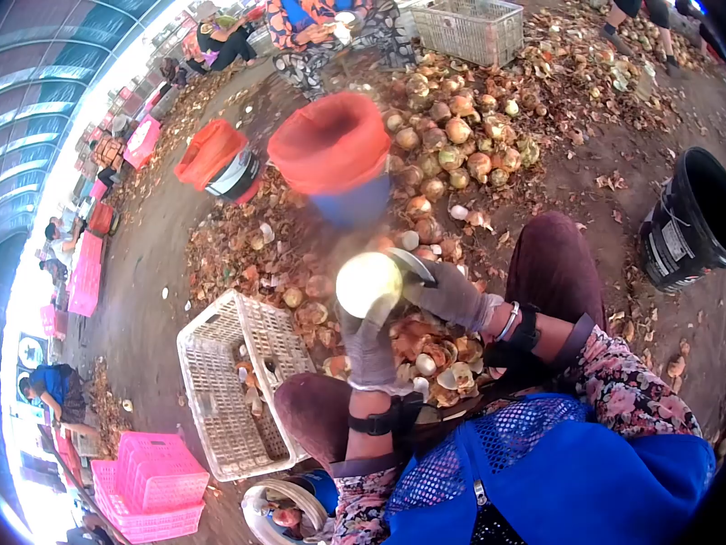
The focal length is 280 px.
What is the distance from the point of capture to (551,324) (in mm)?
293

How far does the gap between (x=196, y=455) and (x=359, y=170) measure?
141.5 cm

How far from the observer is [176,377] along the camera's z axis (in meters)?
1.161

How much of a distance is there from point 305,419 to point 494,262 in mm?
663

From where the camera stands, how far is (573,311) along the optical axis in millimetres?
319

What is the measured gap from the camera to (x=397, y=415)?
1.173 feet

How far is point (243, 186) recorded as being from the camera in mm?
1161

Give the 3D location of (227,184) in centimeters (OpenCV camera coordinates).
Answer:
(-60.6, -38.9, 109.9)

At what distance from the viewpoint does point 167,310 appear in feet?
4.354

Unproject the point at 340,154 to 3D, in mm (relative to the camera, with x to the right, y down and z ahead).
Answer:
(-52, -277, 614)

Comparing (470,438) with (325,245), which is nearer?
(470,438)

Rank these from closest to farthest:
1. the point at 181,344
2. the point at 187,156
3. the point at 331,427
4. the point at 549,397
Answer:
the point at 549,397
the point at 331,427
the point at 181,344
the point at 187,156

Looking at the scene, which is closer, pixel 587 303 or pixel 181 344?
pixel 587 303

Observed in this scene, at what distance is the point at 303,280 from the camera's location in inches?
39.03

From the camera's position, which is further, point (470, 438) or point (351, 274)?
point (351, 274)

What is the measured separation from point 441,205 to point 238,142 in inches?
34.56

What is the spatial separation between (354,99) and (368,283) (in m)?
0.587

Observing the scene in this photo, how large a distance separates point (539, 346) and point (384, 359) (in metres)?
0.208

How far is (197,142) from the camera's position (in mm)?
1052

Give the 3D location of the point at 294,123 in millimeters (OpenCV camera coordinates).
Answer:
(-211, -458, 757)

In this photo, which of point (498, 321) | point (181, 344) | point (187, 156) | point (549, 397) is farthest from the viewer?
point (187, 156)

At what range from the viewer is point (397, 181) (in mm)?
894

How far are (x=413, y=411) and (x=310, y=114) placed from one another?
2.712 ft
